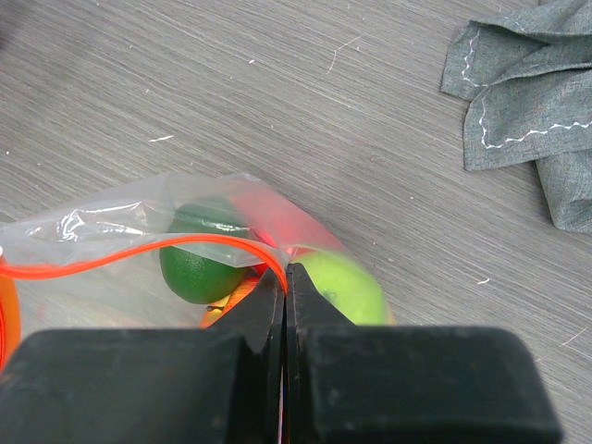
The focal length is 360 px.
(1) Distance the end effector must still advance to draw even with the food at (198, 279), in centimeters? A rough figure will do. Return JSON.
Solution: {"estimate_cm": 4}
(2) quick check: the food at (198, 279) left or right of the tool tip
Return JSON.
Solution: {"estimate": "left"}
